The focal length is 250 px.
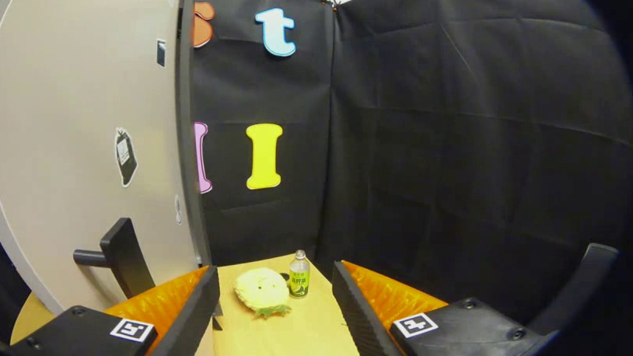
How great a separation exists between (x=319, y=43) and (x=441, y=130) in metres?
0.734

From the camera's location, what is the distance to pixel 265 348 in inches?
20.50

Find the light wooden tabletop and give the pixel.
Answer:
(276, 353)

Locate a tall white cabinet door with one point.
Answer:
(82, 128)

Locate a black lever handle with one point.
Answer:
[117,257]

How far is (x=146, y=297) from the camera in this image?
9.0 centimetres

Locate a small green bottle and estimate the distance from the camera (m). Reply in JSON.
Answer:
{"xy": [299, 276], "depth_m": 0.720}

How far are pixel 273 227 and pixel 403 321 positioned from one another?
1.178 metres

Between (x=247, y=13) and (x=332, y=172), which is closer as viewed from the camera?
(x=247, y=13)

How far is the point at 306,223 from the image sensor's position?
132.3 cm

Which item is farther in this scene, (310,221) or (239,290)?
(310,221)

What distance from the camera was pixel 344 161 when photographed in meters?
1.228

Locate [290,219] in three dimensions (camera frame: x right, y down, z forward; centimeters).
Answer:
(-12.6, 24.0, 125.5)

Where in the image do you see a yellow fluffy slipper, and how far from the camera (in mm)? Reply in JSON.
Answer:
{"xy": [261, 291], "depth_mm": 666}

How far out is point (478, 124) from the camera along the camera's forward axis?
0.695 m

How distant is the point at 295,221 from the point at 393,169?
58.1cm

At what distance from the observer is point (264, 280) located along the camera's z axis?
70.1 centimetres

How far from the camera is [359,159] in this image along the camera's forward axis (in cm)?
115.1

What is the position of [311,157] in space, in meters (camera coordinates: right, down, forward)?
(-0.023, -0.112, 1.212)

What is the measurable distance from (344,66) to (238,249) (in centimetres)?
112.4

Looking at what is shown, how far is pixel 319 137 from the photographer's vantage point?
1.206 metres

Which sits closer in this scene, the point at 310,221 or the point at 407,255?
the point at 407,255
